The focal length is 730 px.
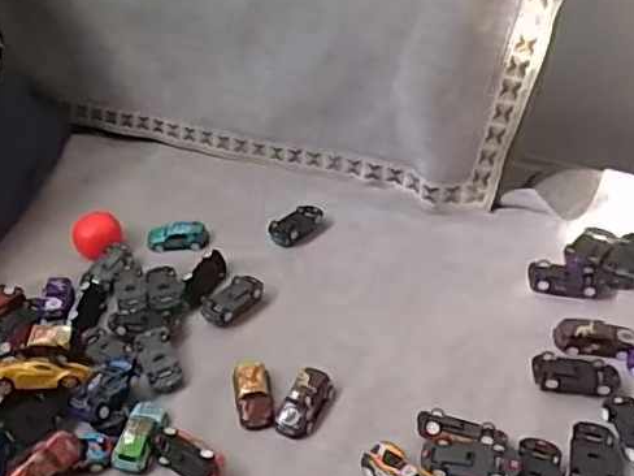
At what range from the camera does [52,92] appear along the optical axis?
3.222 feet

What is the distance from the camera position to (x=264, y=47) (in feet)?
2.692

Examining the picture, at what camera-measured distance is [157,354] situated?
24.47 inches

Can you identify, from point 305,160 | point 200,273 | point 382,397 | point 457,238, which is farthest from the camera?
point 305,160

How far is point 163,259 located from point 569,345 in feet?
1.299

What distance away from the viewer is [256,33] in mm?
817

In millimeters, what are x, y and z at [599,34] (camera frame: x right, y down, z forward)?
(452, -325, 1261)

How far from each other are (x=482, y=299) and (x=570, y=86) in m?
0.759

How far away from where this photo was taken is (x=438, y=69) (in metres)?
0.744

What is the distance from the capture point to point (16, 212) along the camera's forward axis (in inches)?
32.83

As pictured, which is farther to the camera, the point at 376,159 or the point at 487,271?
the point at 376,159

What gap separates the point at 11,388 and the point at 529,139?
1.076 metres

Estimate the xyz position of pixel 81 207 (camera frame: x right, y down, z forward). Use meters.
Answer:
(-0.276, -0.036, 0.835)

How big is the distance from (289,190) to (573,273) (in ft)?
1.068

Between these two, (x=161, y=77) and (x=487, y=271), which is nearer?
(x=487, y=271)

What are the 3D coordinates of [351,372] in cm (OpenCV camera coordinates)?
(2.9, 11.5, 62.3)

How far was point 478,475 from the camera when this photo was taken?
0.515m

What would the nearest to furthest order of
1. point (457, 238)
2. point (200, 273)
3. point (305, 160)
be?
point (200, 273), point (457, 238), point (305, 160)

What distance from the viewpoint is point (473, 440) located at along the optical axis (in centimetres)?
53.9

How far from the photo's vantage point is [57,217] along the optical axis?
2.694 ft

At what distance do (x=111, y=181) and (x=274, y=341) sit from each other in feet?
1.205

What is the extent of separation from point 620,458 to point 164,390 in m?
0.355

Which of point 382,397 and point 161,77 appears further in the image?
point 161,77
